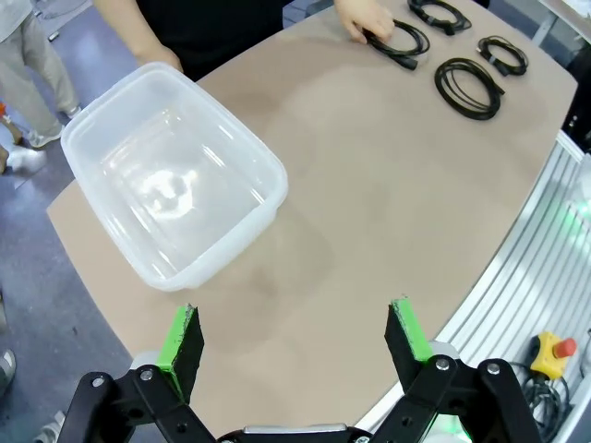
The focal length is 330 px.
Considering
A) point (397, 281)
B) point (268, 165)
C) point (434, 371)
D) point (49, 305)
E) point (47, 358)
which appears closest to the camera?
point (434, 371)

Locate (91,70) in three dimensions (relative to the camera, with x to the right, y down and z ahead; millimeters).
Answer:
(-1422, -1099, 1865)

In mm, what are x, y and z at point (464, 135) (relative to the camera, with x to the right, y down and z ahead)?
(312, -169, 547)

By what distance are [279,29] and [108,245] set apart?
24.23 inches

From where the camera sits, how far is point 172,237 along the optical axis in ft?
1.543

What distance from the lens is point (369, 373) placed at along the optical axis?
40.9 centimetres

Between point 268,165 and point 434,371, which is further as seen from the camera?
point 268,165

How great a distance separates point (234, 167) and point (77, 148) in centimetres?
25.7

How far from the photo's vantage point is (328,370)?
16.20 inches

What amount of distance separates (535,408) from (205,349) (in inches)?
26.10

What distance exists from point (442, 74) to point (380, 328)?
1.704ft

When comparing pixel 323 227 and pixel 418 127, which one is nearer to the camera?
pixel 323 227

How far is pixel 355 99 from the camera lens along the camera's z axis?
57.1 cm

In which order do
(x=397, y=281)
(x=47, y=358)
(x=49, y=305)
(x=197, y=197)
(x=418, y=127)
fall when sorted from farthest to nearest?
(x=49, y=305) → (x=47, y=358) → (x=418, y=127) → (x=197, y=197) → (x=397, y=281)

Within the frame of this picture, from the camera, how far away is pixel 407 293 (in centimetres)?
44.7

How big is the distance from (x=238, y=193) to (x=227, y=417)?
321mm

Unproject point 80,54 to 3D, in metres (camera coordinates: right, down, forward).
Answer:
(-1.638, -1.320, 1.949)

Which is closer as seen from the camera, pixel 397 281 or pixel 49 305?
pixel 397 281

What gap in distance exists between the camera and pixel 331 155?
527 millimetres

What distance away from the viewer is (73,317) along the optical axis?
4.215ft

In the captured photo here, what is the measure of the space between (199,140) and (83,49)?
2.409 meters

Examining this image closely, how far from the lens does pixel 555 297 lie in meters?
0.582

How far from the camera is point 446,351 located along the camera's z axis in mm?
101
